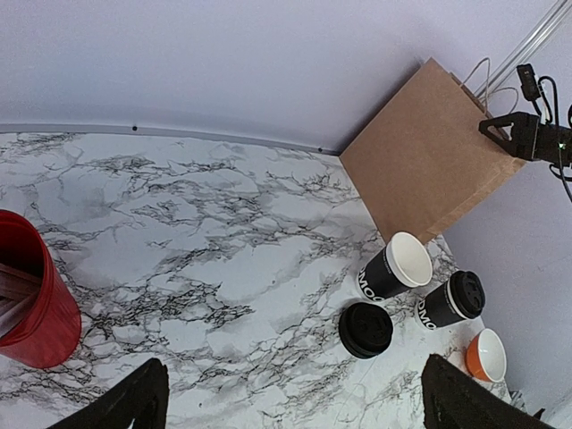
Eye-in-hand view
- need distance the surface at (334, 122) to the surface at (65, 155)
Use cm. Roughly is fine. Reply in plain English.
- Taking depth into account, the surface at (334, 122) and the surface at (65, 155) are 54 centimetres apart.
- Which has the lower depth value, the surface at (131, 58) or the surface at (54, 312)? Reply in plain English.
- In this photo, of the surface at (131, 58) and the surface at (54, 312), the one closer to the camera is the surface at (54, 312).
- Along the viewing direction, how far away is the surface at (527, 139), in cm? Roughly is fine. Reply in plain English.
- Along the camera's viewing axis, the surface at (527, 139) is 32 centimetres out.
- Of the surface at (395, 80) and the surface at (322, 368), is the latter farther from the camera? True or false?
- false
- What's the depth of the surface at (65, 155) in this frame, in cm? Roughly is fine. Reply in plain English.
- The camera's distance to the surface at (65, 155) comes out to 37 centimetres.
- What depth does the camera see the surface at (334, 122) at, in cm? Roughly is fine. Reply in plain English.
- From the viewpoint of this photo, the surface at (334, 122) is 64 centimetres away.
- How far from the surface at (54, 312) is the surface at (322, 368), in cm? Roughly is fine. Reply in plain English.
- The straight-line distance between the surface at (322, 368) and the surface at (54, 312) is 33 centimetres.
